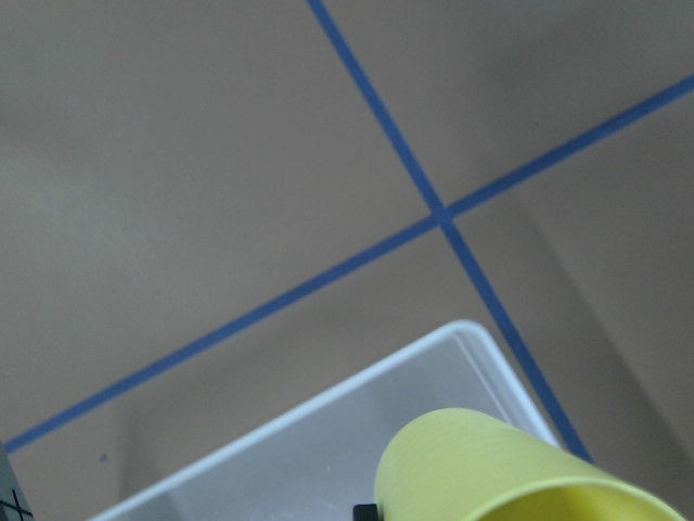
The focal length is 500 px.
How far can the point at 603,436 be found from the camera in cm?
34.1

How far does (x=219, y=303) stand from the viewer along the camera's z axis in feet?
1.317

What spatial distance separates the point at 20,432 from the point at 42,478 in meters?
0.044

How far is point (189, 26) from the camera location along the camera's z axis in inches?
16.79

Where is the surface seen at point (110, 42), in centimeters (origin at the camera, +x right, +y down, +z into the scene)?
(-20.8, -19.3, 44.0)

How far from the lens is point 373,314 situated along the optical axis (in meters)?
0.377

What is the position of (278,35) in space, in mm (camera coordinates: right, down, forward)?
(-56, -185, 409)

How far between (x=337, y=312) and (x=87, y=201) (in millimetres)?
239

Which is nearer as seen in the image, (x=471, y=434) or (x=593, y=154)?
(x=471, y=434)

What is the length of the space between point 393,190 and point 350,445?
19.2cm

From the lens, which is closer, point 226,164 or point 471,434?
point 471,434

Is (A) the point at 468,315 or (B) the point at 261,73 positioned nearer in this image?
(A) the point at 468,315

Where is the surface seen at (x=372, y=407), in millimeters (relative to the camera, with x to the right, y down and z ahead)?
(18, 106, 371)

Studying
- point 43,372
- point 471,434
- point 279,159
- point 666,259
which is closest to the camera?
point 471,434

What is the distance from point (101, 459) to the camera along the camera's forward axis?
16.20 inches

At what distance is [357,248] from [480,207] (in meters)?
0.096

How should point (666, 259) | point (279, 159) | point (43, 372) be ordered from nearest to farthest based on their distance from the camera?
point (666, 259)
point (279, 159)
point (43, 372)

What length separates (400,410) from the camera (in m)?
0.367

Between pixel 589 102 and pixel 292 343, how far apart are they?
10.99 inches

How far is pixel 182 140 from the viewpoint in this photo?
41.8cm

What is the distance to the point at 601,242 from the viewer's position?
35.0 centimetres

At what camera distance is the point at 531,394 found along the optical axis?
1.149 ft

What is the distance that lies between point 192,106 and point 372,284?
21.2 centimetres
